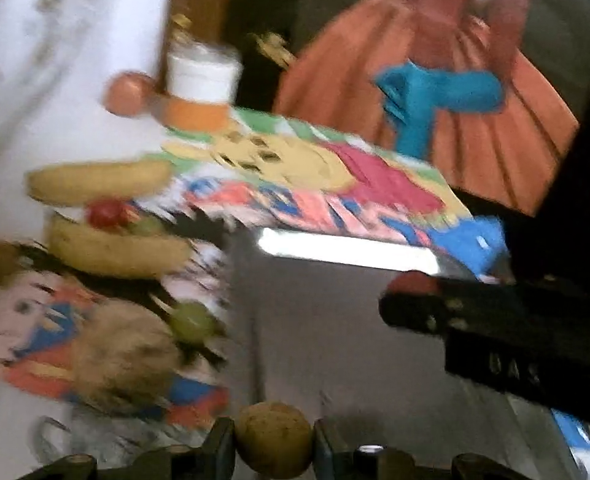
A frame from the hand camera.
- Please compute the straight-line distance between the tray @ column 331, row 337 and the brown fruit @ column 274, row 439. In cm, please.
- 16.2 centimeters
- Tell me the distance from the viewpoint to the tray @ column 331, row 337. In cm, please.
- 29.0 centimeters
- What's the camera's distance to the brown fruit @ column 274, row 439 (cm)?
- 13.1 centimeters
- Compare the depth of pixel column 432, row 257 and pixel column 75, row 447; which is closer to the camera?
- pixel column 75, row 447
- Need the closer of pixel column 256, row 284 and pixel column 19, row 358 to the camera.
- pixel column 19, row 358
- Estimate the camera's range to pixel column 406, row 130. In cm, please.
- 86.6 centimeters
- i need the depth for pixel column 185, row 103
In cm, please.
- 53.1 centimeters
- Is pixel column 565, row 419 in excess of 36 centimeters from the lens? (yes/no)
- no
